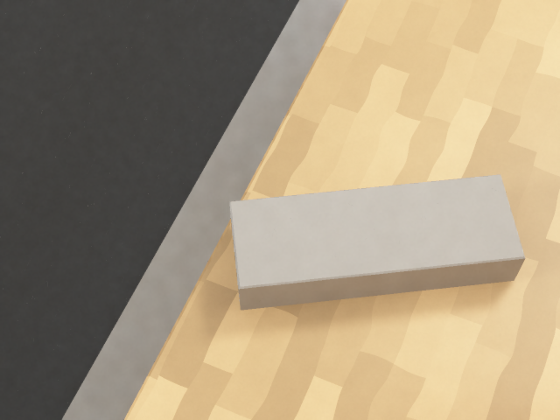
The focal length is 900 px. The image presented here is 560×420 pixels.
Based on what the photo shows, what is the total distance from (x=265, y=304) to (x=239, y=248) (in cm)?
3.8

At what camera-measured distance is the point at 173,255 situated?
1506 mm

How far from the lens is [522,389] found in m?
0.513

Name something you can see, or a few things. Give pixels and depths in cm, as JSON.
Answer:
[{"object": "block", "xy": [374, 241], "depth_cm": 52.7}]

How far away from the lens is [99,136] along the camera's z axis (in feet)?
3.730

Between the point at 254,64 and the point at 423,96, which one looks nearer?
the point at 423,96

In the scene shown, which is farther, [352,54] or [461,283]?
[352,54]

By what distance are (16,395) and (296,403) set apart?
0.764 metres

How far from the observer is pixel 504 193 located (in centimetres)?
54.4

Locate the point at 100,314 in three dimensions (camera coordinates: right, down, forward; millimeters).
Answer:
(-272, 158, 1360)

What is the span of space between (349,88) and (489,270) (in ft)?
0.557

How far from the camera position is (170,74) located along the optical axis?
129.0 centimetres

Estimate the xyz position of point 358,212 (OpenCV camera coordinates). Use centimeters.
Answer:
(4.7, 0.1, 53.8)

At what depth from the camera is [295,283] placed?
515 mm

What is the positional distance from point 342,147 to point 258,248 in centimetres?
11.2

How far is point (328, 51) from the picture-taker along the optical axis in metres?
0.642

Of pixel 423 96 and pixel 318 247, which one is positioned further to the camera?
pixel 423 96

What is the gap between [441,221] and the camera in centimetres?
53.4
